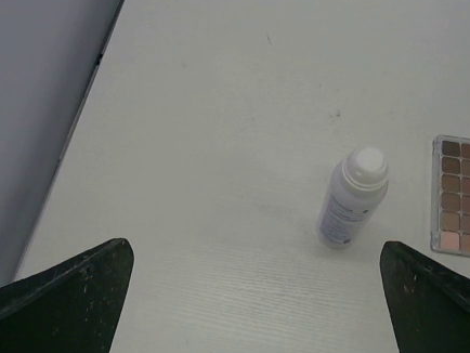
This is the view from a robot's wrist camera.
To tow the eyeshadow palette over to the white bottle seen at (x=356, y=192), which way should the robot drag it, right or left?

left

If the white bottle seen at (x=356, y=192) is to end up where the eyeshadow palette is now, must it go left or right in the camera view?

right

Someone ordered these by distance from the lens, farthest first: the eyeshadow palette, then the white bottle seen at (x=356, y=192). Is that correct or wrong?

correct

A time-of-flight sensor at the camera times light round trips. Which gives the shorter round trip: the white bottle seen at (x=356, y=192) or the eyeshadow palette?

the white bottle

